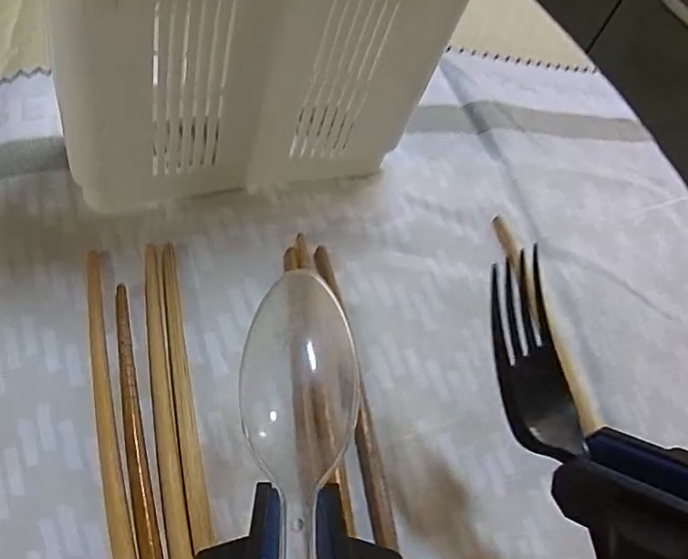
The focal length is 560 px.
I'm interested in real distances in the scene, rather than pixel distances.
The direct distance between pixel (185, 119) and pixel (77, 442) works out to 11.3 centimeters.
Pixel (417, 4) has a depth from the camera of 16.9 centimeters.
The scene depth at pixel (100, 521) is 15.0 centimeters.
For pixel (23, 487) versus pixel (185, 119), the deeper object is pixel (185, 119).
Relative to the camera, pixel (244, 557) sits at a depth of 8.9 centimeters.
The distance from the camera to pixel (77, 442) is 16.0 centimeters.
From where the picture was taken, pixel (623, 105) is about 37.2 centimeters away.
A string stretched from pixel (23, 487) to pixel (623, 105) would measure 43.3 centimeters.
